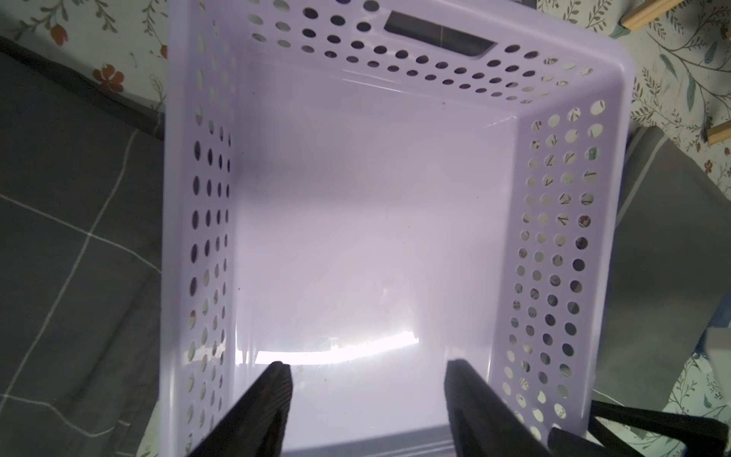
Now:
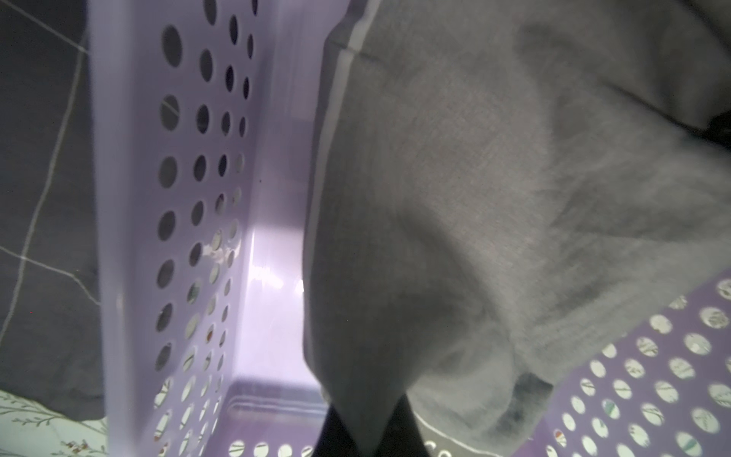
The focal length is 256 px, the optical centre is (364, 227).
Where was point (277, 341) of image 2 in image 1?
hidden
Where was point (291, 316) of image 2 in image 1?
hidden
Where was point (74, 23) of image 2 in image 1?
[70, 208]
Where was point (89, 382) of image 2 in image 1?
out of view
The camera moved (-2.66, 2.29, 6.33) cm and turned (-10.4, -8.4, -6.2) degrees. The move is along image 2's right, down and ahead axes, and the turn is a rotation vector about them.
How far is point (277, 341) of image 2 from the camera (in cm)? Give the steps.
In image 1: hidden, so can't triangulate
Estimated depth ≈ 16.6 cm
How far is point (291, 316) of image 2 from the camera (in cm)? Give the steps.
In image 1: hidden, so can't triangulate
Estimated depth ≈ 16.2 cm
